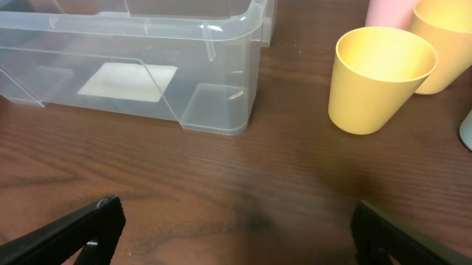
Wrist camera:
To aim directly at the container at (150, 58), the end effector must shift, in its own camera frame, up.
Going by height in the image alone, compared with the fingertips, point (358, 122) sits higher.
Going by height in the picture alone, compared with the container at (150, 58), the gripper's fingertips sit lower.
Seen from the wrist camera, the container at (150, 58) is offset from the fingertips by 66 millimeters to the left.
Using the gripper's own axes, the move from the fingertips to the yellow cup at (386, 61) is 143 millimeters to the right, 38 millimeters up and 162 millimeters forward.
